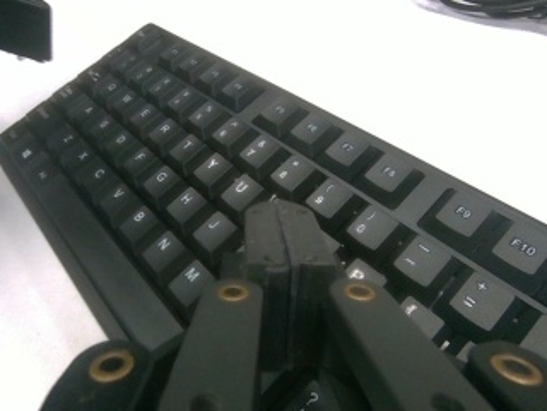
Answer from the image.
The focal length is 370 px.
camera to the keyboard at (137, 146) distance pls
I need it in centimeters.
17.8 centimeters.
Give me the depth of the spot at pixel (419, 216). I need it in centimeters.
13.4 centimeters.
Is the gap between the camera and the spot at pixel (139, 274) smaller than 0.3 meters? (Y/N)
Y.
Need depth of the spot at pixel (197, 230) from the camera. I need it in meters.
0.143 meters.
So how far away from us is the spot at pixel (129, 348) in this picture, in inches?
2.2 inches.
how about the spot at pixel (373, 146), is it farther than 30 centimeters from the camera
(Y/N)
N.
